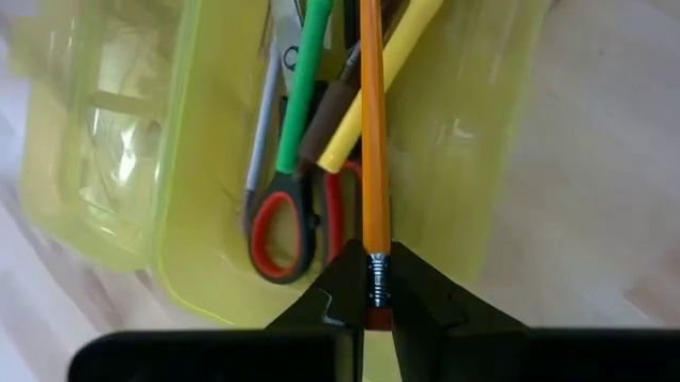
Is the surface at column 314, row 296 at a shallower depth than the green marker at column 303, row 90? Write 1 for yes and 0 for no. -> 1
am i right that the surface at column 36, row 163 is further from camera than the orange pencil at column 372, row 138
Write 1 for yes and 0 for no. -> 1
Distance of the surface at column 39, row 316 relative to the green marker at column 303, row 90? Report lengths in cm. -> 26.8
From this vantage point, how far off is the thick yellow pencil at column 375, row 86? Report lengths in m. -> 0.107
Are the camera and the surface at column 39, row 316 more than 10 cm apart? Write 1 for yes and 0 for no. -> 1
